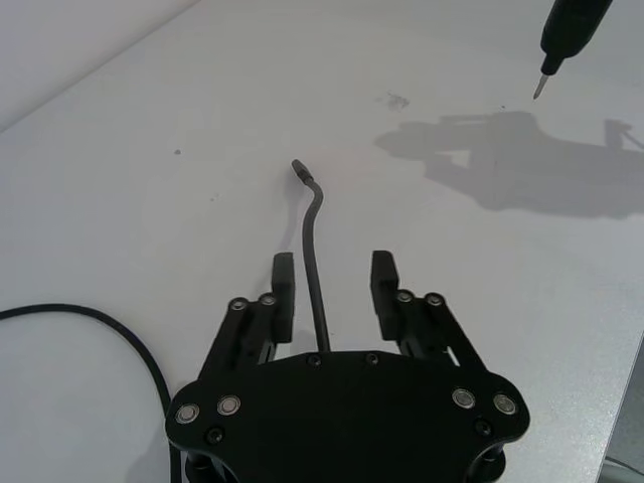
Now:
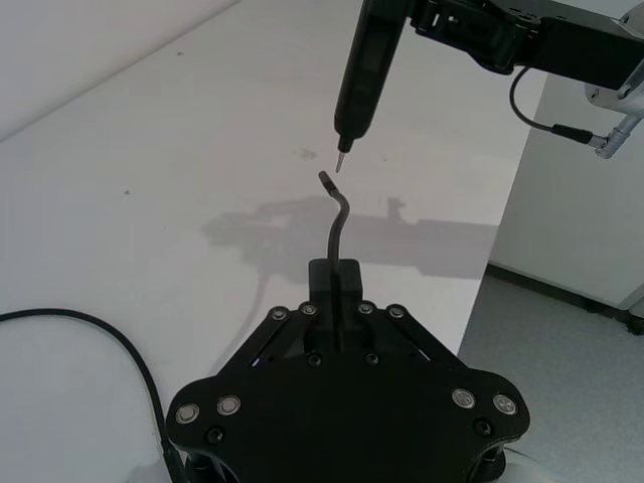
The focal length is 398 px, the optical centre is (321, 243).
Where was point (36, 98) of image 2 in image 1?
[85, 43]
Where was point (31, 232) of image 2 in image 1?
[71, 193]
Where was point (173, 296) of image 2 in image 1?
[223, 272]
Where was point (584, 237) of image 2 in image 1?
out of view
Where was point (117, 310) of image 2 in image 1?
[155, 288]
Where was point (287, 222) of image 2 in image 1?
[367, 180]
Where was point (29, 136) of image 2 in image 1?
[79, 86]
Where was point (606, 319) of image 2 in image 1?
out of view
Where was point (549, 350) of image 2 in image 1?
out of view
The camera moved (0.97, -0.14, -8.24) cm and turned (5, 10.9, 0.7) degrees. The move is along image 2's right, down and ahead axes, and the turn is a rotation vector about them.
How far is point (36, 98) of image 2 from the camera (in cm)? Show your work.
Same point in image 1: (85, 43)
Lens distortion: small
With the camera's turn undone = (85, 43) rotated by (-5, -10.9, -0.7) degrees = (-21, 63)
Disparity in x = -21 − 36 = -57 px
Pixels from centre = -21 − 321 = -342 px
Depth = (focal length × move right − pixels from centre × move ahead) ÷ disparity = (398 × 0.97 − (-342) × (-8.24)) ÷ (-57) = (386.06 − 2818.08) ÷ (-57) = -2432.02 ÷ (-57) = 42.7 cm
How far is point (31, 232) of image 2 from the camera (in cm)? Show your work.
Same point in image 1: (71, 193)
Lens distortion: small
With the camera's turn undone = (71, 193) rotated by (-5, -10.9, -0.7) degrees = (-48, 227)
Disparity in x = -48 − 31 = -79 px
Pixels from centre = -48 − 321 = -369 px
Depth = (focal length × move right − pixels from centre × move ahead) ÷ disparity = (398 × 0.97 − (-369) × (-8.24)) ÷ (-79) = (386.06 − 3040.56) ÷ (-79) = -2654.5 ÷ (-79) = 33.6 cm
